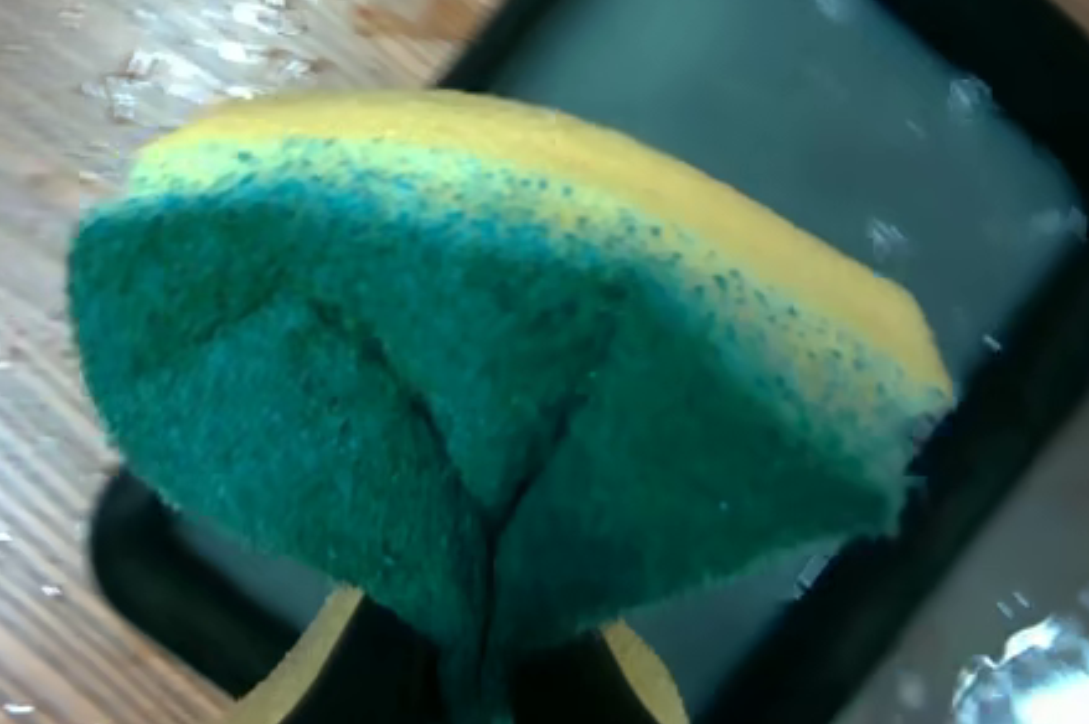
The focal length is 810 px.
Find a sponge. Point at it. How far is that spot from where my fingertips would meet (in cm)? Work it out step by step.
Where the fingertips would meet: at (468, 574), depth ~ 9.5 cm
Sponge: at (529, 388), depth ~ 6.6 cm
Forward = object depth - fingertip depth = 6.6 - 9.5 = -2.9 cm
Right of the fingertips ~ 0.5 cm
Down from the fingertips ~ -2.6 cm
Straight-line distance = sqrt(forward**2 + right**2 + down**2) = sqrt((-2.9)**2 + 0.5**2 + (-2.6)**2) = 3.9 cm
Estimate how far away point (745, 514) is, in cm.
6.3
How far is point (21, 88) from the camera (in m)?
0.231
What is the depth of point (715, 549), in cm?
6.4
